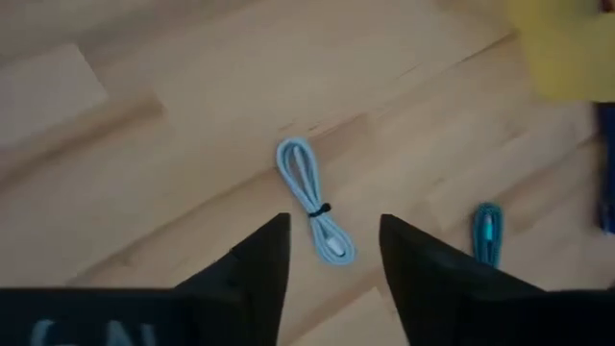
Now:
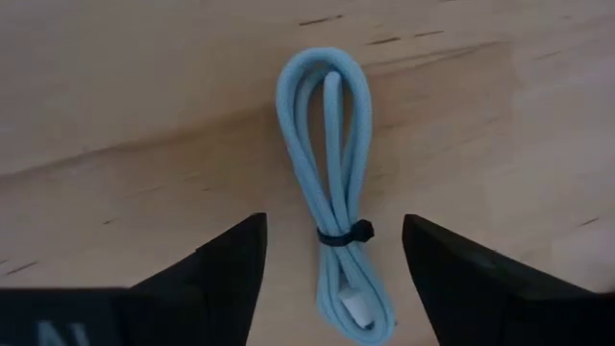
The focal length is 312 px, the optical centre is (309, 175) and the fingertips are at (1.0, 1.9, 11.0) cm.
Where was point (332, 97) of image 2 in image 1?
[298, 155]
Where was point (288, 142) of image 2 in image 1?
[285, 178]
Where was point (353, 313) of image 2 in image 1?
[334, 249]
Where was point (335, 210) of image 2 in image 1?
[312, 201]
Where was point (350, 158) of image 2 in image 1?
[312, 179]
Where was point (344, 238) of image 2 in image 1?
[319, 212]
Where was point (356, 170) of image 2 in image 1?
[316, 183]
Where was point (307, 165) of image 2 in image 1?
[296, 185]
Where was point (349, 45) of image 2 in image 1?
[300, 132]
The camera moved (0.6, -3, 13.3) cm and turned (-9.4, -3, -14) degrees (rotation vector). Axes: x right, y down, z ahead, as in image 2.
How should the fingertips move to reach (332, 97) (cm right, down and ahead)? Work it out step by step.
In image 1: (298, 155)
Lens distortion: small
With the camera's turn undone = (298, 155) rotated by (9.4, 3, 14) degrees = (326, 103)
Disparity in x = 326 − 332 = -6 px, too small to triangulate
Depth by eye ≈ 9.6 cm
Right of the camera = (x − centre x) × depth / focal length = (332 − 309) × 9.6 / 312 = 0.7 cm
Down from the camera = (y − centre y) × depth / focal length = (97 − 175) × 9.6 / 312 = -2.4 cm
Offset = (right, down, depth) − fingertips = (0.7, -2.4, 9.6) − (1.0, 1.9, 11.0) = (-0.3, -4.3, -1.4) cm
Between the fingers? no
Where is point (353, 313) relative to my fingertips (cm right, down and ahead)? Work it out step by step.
In image 1: (334, 249)
Lens distortion: small
With the camera's turn undone = (334, 249) rotated by (9.4, 3, 14) degrees = (337, 203)
Disparity in y = 203 − 313 = -110 px
Pixels from centre = 203 − 175 = 28 px
Depth = (focal length × move down − pixels from centre × move ahead) / disparity = (312 × (-3) − 28 × 13.3) / (-110) = (-936 − 372.4) / (-110) = -1308.4 / (-110) = 11.9 cm
Right of the camera = (x − centre x) × depth / focal length = (353 − 309) × 11.9 / 312 = 1.7 cm
Down from the camera = (y − centre y) × depth / focal length = (313 − 175) × 11.9 / 312 = 5.3 cm
Offset = (right, down, depth) − fingertips = (1.7, 5.3, 11.9) − (1.0, 1.9, 11.0) = (0.7, 3.4, 0.9) cm
Between the fingers? no
